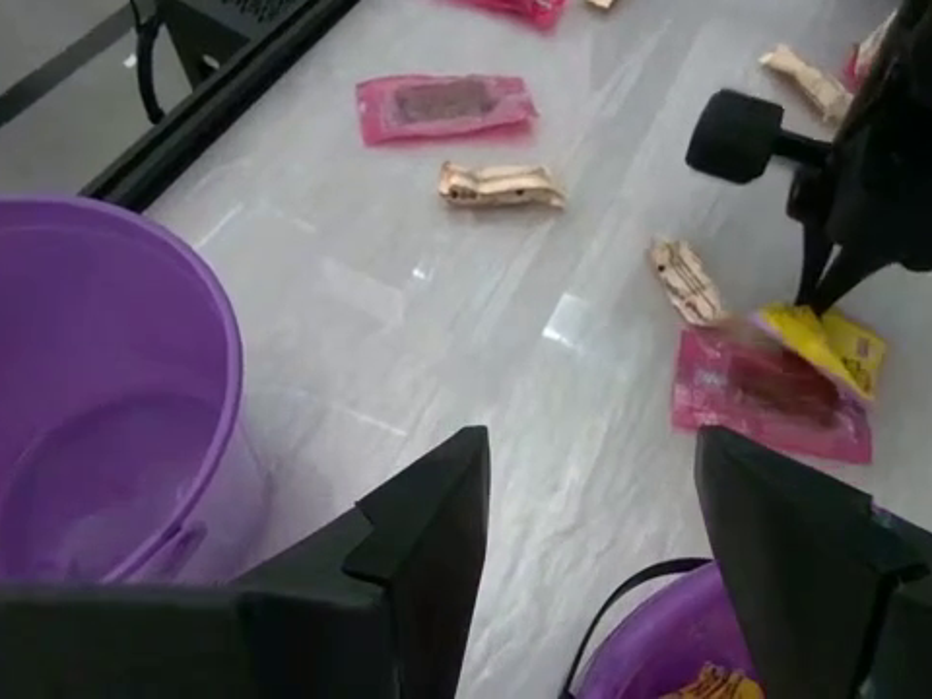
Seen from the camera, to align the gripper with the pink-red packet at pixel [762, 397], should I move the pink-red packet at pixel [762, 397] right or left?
Left.

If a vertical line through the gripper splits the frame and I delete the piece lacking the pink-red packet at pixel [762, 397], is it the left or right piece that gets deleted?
Left.

